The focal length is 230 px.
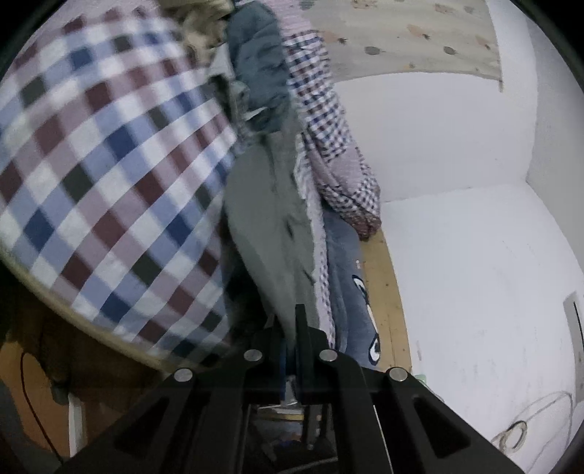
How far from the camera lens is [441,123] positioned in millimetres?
1166

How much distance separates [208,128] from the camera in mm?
234

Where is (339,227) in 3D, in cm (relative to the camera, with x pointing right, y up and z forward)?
(30.9, 14.7, 131.6)

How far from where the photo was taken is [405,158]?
1.45 metres

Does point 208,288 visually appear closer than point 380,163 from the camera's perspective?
Yes

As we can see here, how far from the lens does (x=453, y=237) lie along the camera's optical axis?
1.35 meters

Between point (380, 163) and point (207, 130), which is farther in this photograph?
point (380, 163)

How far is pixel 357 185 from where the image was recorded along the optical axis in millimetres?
1170

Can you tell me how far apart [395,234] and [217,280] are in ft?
5.22

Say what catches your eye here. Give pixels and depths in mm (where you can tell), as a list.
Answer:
- checked bed [91,164]
- checked sheet [110,175]: 130 mm
- brown floor [22,412]
- shirt [270,219]
- small-check quilt [329,146]: 956 mm

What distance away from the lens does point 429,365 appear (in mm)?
933

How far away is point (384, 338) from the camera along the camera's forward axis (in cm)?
107.6

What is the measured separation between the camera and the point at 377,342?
2.861 ft

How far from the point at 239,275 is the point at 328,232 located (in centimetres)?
104.3

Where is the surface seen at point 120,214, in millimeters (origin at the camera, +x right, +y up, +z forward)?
(-137, 31, 145)

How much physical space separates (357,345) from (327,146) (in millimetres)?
875

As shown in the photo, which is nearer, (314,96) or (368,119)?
(314,96)

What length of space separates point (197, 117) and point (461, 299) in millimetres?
1533
